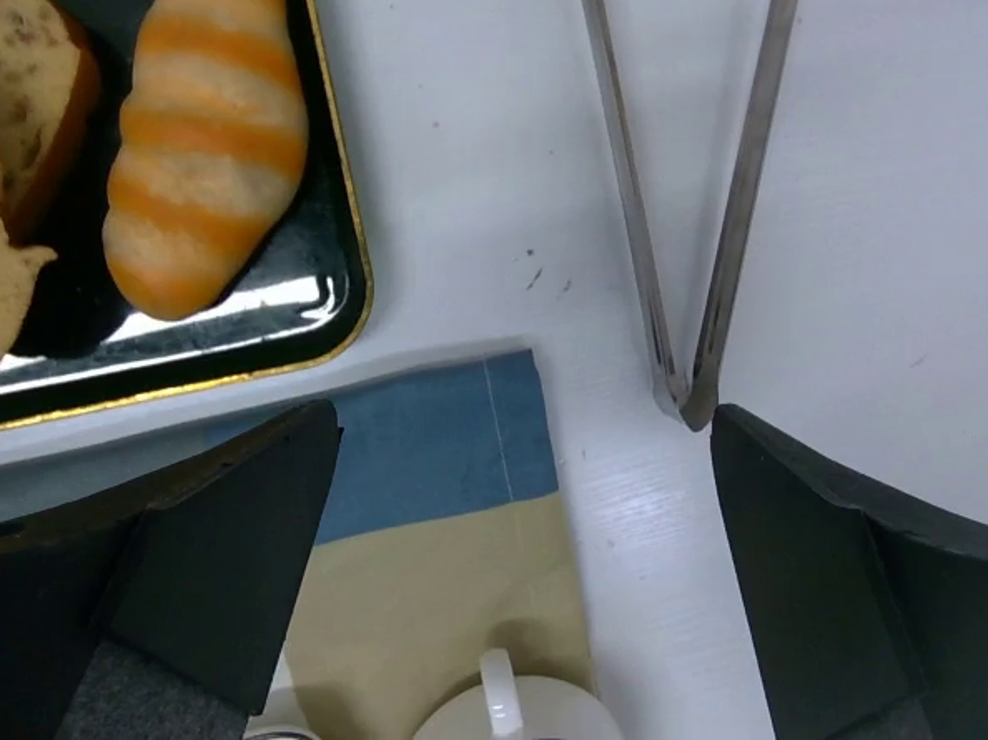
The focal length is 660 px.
Is the bread near [212, 157] within 4.3 cm of the gripper's line of approach? True or false?

false

Are my finger tips less than 8.1 cm off from the dark tray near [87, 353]? True or false?

false

Quick check: fingertips to the bread near [212, 157], along the approach axis, how far?

Looking down the gripper's axis, the fingertips are behind the bread near [212, 157] by 9.9 cm.

